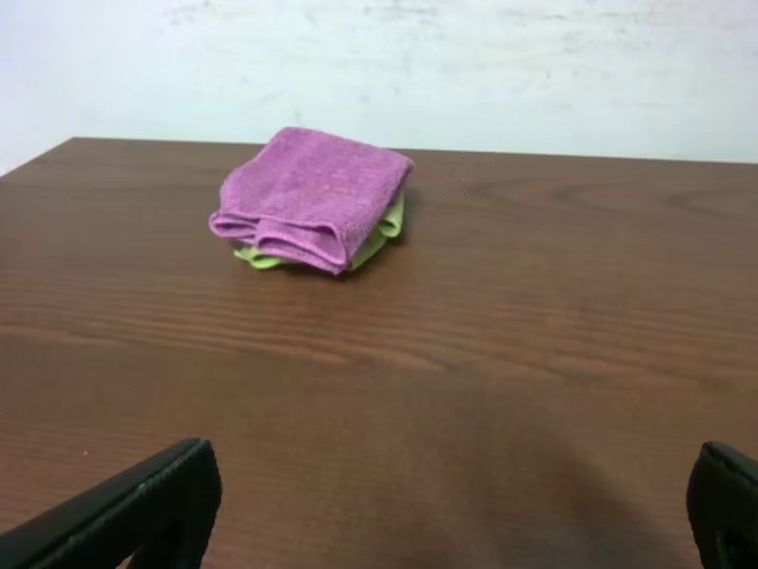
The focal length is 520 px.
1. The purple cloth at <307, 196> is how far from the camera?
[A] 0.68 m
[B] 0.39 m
B
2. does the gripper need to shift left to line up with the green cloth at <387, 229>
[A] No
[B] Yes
B
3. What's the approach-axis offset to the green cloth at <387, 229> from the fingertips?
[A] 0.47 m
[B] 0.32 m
B
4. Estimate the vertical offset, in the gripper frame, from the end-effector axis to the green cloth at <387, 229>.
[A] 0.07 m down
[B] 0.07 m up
A
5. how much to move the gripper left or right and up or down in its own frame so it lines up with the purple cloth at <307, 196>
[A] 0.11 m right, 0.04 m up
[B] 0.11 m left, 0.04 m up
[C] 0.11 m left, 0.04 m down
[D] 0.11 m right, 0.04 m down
C
